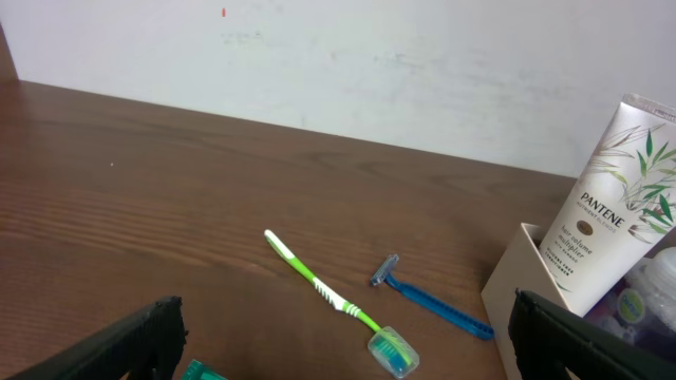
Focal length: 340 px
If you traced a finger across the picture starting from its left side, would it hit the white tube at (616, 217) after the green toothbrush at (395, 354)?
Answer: yes
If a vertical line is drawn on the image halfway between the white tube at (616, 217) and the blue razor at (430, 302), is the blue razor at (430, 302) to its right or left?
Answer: left
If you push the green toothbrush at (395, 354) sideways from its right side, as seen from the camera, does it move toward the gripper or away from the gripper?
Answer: toward the gripper
